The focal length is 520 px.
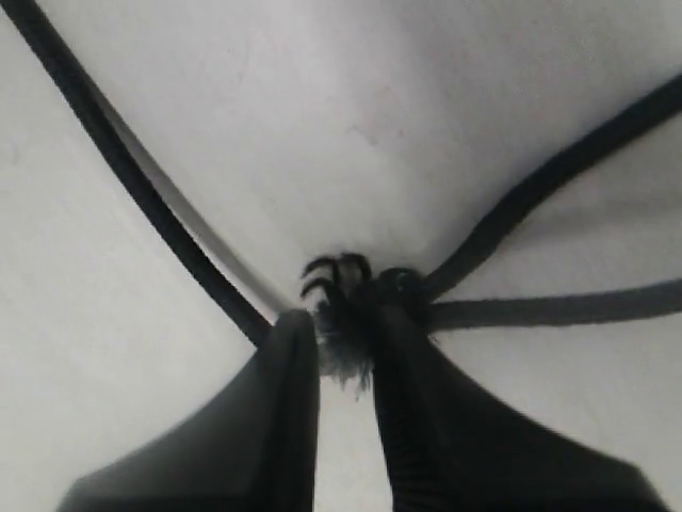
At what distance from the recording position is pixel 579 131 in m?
0.120

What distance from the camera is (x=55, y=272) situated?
0.548 ft

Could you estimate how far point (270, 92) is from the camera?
0.429 feet

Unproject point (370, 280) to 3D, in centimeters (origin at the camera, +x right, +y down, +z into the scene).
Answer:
(0.9, 1.3, 14.7)

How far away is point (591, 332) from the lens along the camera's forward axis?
0.141m

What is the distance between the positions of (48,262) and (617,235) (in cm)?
16.3

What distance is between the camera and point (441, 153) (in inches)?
5.05

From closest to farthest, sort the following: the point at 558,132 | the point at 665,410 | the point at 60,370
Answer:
the point at 558,132 → the point at 665,410 → the point at 60,370

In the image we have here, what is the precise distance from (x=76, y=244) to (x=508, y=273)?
5.00 inches

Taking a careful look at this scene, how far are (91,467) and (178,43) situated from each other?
0.167m

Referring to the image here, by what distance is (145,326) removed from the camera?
0.169m

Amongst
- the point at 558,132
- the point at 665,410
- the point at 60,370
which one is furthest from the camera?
the point at 60,370

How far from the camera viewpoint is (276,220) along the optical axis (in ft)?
0.478

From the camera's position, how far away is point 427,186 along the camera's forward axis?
0.132 metres

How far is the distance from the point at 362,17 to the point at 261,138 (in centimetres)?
3.9

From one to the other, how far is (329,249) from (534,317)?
0.188ft

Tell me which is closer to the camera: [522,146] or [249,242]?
[522,146]

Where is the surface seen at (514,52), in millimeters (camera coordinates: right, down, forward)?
(39, -39, 116)

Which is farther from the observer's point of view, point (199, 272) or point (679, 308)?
point (199, 272)

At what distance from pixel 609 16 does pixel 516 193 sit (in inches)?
1.64

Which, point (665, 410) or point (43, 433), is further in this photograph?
point (43, 433)

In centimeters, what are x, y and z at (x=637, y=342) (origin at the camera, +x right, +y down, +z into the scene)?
(7.8, 2.9, 13.9)

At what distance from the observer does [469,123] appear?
0.407ft
